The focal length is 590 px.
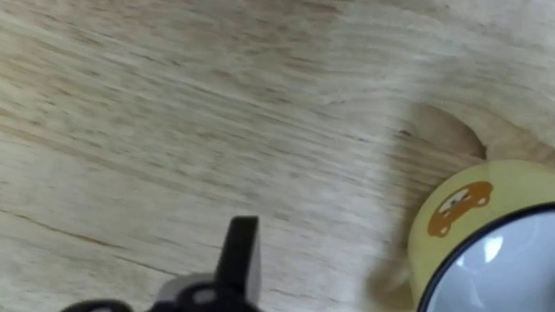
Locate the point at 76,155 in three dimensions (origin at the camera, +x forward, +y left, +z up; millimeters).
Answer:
(281, 93, 0)

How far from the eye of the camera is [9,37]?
0.894 feet

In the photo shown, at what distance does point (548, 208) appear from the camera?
17.9 cm

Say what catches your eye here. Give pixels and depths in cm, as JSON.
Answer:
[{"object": "cup", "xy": [501, 286], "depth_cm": 26.3}]

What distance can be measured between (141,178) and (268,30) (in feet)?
0.297

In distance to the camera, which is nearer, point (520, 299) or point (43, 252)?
point (520, 299)

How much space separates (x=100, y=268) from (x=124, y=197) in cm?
3.9

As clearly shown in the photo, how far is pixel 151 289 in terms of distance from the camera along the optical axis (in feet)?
0.959

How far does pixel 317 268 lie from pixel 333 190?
0.128 feet

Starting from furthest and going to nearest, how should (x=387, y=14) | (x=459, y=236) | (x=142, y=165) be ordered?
1. (x=142, y=165)
2. (x=387, y=14)
3. (x=459, y=236)

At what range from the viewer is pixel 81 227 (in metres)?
0.289

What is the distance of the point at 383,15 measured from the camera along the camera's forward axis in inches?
9.85

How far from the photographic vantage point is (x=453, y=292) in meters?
0.261

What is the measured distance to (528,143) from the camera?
0.835ft

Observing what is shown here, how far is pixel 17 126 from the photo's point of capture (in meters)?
0.282

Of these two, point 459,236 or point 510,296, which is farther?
point 510,296

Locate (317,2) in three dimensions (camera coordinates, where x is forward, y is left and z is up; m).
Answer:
(0.252, -0.017, 0.066)

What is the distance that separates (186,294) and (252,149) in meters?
0.158
